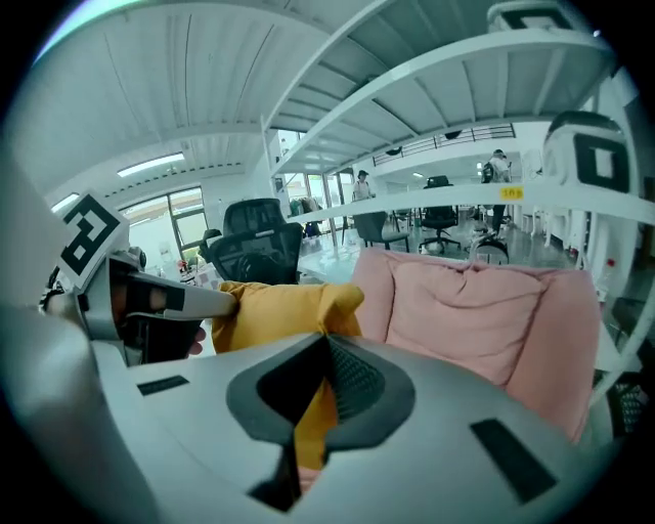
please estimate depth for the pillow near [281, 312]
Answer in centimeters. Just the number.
12.4

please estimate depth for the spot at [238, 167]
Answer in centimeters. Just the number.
338.1

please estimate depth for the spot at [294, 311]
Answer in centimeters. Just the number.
12.1

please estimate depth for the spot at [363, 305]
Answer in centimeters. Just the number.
42.6

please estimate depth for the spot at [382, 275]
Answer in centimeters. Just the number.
44.7

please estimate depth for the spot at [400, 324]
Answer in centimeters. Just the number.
39.2

